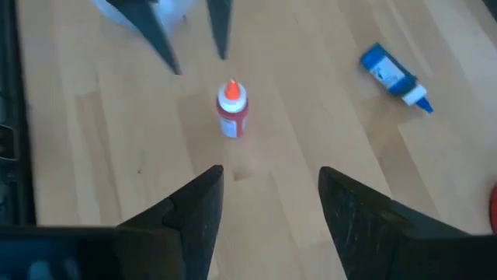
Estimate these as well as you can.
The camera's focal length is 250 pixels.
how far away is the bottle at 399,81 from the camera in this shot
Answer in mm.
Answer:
332 millimetres
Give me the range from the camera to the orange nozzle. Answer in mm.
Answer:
243 millimetres
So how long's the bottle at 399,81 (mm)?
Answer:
118 millimetres
